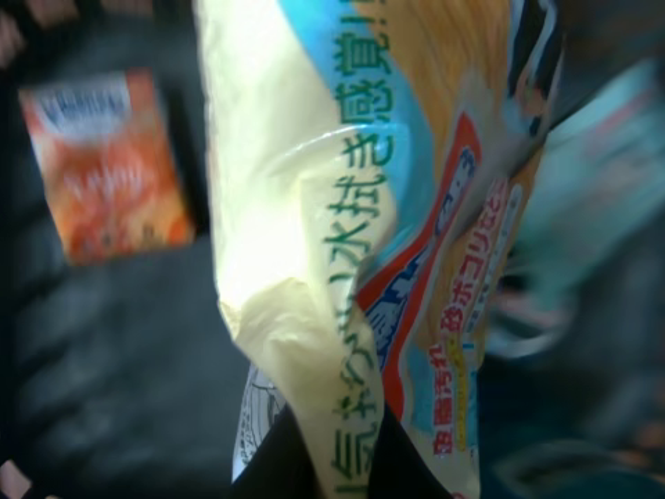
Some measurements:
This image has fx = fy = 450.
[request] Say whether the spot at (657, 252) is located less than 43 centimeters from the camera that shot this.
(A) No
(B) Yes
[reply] B
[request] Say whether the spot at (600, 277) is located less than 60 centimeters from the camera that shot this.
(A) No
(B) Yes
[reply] B
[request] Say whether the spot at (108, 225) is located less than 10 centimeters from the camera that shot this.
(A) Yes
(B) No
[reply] B
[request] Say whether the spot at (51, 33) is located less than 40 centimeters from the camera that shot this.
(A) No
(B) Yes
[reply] B
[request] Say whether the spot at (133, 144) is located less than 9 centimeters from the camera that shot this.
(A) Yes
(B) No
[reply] B
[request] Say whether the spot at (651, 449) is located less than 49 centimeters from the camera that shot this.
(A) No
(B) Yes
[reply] B
